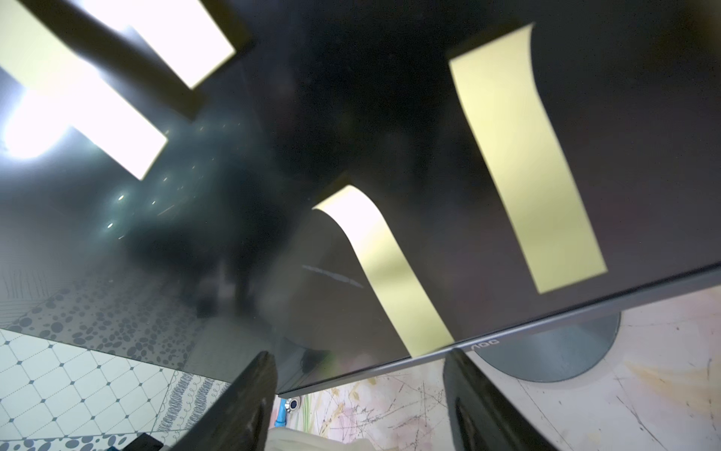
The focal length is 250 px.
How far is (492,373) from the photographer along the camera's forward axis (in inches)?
13.80

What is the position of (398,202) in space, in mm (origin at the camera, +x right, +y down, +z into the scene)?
(18, -8, 107)

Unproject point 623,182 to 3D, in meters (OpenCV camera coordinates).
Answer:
(0.101, -0.014, 0.095)

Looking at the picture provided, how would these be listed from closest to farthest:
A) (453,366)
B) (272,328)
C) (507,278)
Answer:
(453,366)
(507,278)
(272,328)

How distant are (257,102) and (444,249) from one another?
10.1 cm

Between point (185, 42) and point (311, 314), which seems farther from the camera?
point (311, 314)

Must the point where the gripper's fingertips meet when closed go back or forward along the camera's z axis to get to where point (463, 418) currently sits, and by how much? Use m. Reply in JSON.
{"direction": "back", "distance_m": 0.017}

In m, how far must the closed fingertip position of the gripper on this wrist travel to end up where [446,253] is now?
0.066

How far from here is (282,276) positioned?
5.93 inches

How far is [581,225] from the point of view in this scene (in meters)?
0.076

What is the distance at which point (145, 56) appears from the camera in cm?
7.2

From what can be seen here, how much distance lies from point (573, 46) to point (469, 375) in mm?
92

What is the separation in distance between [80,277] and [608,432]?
0.480 m

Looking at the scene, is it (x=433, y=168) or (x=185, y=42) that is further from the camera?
(x=433, y=168)

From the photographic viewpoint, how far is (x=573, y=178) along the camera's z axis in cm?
9.5

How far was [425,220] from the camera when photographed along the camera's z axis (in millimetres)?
113

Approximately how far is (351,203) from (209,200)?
6.2cm

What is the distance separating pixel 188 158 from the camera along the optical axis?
0.096m

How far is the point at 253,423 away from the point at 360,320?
11.3cm

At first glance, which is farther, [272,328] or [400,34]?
[272,328]

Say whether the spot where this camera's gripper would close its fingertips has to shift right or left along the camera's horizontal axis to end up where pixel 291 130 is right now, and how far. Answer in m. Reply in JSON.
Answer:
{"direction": "left", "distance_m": 0.023}

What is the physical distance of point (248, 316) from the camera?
19.0cm

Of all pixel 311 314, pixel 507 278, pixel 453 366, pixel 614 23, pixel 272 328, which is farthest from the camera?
pixel 272 328

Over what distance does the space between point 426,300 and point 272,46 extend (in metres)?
0.147

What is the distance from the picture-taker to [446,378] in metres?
0.094

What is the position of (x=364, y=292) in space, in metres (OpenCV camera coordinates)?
(0.005, 0.041, 0.158)

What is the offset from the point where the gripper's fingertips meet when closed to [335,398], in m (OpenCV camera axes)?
(-0.046, 0.303, 0.449)
